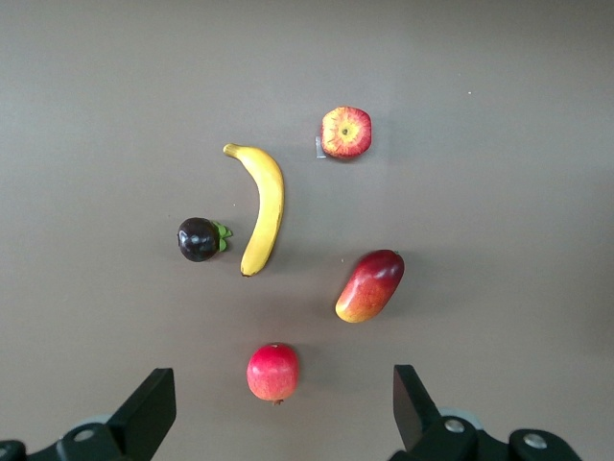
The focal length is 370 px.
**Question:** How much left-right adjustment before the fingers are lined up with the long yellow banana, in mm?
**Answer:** 60 left

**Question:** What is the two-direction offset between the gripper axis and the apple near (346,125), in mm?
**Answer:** 56 right and 173 up

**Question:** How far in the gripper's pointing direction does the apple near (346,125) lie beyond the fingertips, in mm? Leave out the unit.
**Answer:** 323

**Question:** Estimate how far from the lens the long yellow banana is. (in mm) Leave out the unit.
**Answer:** 512

